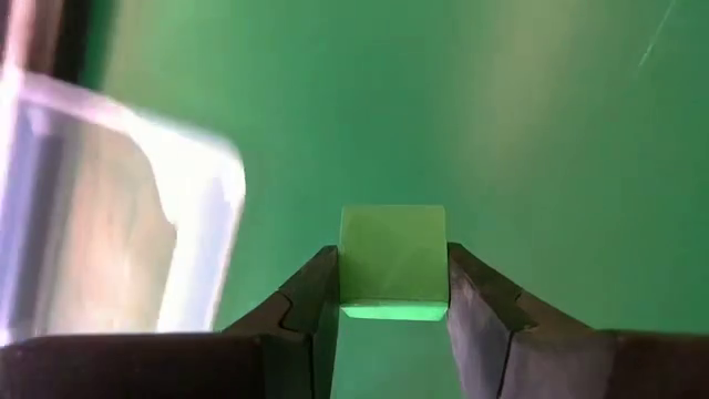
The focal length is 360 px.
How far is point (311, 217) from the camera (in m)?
0.196
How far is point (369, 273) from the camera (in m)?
0.095
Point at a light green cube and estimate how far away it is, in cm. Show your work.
Pixel: (392, 234)
Endpoints: (339, 262), (447, 262)
Span in pixels = 447 - 339 = 108 px
Physical span ~ 2.8 cm
Depth = focal length * physical span / span in pixels = 360 * 2.8 / 108 = 9.3 cm
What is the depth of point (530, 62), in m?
0.170
